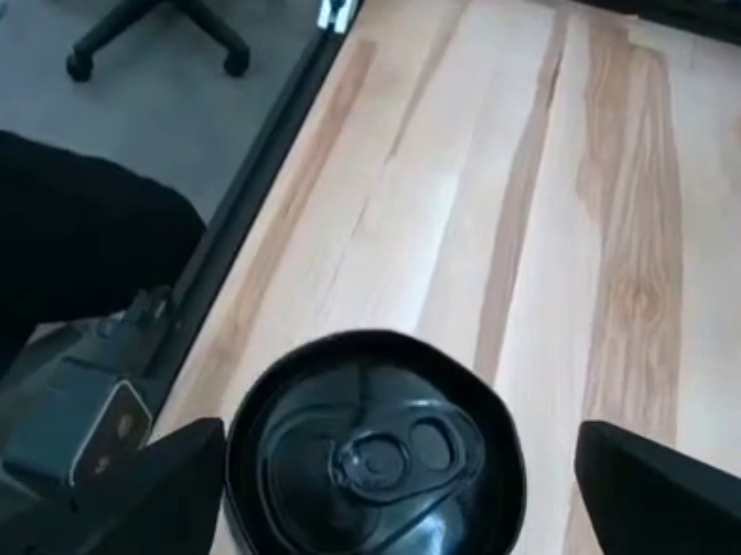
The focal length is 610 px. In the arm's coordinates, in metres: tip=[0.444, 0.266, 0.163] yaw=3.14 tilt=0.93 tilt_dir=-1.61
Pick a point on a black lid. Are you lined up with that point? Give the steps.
Black lid: pixel (375, 476)
Going straight down, the gripper lands at: (403, 452)
Gap right in the picture ≈ -0.005 m
Gap up in the picture ≈ -0.005 m
Picture right, in the arm's axes = (cos(yaw), sin(yaw)) = (cos(3.14), sin(3.14)) = (-1.000, 0.002)
Picture up, in the arm's axes = (-sin(yaw), cos(yaw)) = (-0.002, -1.000)
Move = gap right · picture right + gap up · picture up = -0.005 · (-1.000, 0.002) + (-0.005) · (-0.002, -1.000) = (0.005, 0.005) m
Target = tip + move = (0.444, 0.266) + (0.005, 0.005) = (0.449, 0.271) m
Distance to move = √(0.005² + 0.005²) = 0.007 m
Lined up (within 0.02 m)? 0.007 < 0.02, so yes
